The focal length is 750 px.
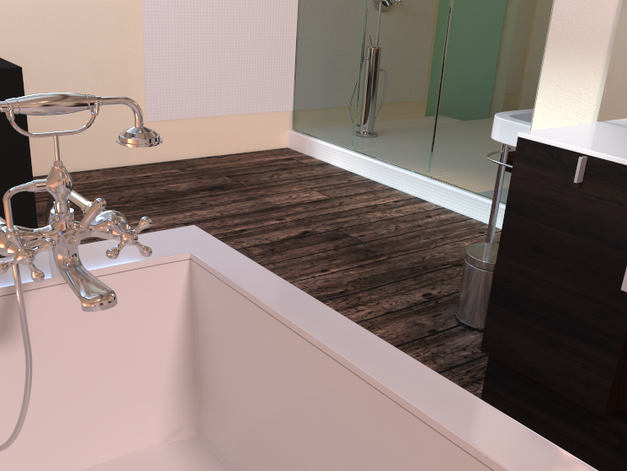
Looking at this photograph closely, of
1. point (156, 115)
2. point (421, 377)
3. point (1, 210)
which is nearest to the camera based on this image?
point (421, 377)

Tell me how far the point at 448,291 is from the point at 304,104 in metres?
2.36

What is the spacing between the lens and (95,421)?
4.81ft

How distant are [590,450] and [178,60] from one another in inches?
135

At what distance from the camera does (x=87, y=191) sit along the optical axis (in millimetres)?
4037

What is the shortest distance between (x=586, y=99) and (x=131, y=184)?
276 centimetres

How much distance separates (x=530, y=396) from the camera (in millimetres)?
2057

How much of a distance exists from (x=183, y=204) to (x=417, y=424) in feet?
9.93

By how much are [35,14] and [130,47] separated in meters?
0.54

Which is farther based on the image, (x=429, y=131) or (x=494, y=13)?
(x=429, y=131)

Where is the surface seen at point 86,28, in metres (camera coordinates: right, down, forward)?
(-1.24, -1.13, 4.14)

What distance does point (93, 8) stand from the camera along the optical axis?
4.14 metres

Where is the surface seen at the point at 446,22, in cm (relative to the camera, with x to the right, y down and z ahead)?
(70, -111, 388)

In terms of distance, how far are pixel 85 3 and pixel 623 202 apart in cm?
333

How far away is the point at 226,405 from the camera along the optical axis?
4.91 feet

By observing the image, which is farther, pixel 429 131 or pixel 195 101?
pixel 195 101

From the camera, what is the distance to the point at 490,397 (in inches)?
86.1

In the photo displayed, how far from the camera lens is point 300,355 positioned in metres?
1.25

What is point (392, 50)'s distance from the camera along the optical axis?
4.24 m

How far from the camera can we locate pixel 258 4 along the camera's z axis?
15.5 ft

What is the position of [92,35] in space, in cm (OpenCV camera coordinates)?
(-122, -110, 418)

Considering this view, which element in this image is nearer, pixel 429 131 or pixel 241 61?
pixel 429 131

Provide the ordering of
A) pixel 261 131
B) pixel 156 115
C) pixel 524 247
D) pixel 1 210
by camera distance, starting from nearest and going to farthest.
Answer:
pixel 524 247
pixel 1 210
pixel 156 115
pixel 261 131
